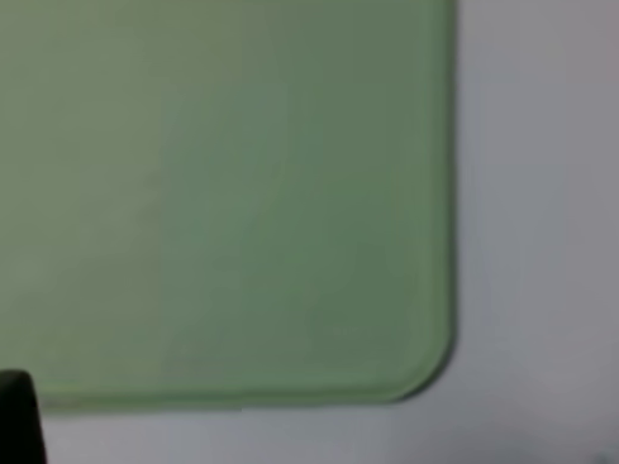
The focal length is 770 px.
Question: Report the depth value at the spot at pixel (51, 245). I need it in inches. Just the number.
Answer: 14.4

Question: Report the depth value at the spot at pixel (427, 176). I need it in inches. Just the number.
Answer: 14.1

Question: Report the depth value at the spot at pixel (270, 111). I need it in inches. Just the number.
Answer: 14.4

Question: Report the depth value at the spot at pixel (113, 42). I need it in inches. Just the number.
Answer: 14.7

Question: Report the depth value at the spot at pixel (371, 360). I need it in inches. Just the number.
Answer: 13.8

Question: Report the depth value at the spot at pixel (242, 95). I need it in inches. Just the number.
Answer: 14.5

